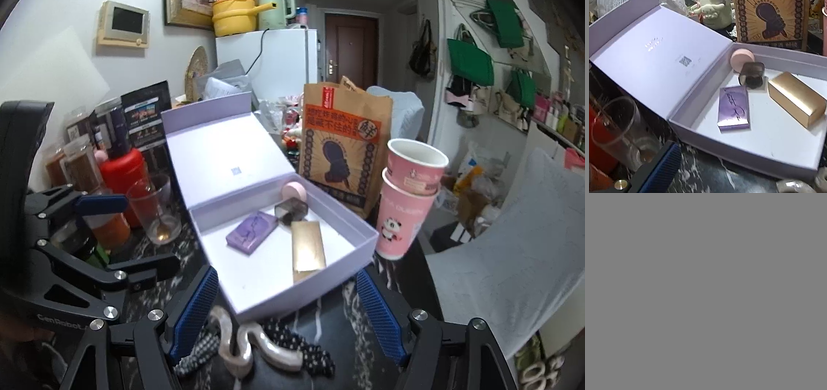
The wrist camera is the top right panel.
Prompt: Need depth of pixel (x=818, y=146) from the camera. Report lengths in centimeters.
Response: 24.7 cm

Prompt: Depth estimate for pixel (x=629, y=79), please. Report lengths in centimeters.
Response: 32.0 cm

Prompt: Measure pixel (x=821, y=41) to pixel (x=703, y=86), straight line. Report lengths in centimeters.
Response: 32.4 cm

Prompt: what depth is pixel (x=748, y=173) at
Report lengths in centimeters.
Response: 25.8 cm

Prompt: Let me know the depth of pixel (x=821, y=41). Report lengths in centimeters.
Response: 41.9 cm

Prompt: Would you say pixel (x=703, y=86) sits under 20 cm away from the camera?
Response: no

